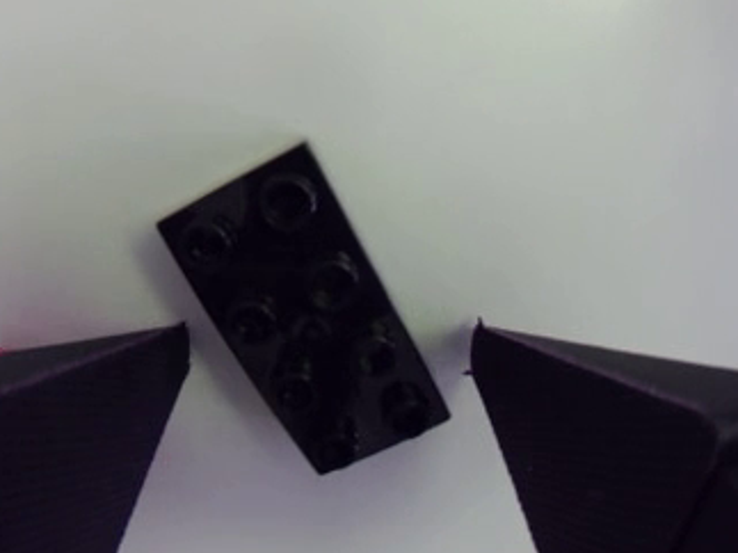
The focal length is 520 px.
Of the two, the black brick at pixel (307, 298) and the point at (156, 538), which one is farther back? the point at (156, 538)
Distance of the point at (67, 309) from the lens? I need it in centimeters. 11 cm
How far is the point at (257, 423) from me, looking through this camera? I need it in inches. 5 in
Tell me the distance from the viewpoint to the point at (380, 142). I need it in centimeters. 10 cm
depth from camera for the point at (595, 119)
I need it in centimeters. 11 cm
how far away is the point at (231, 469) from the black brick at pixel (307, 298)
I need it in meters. 0.05 m
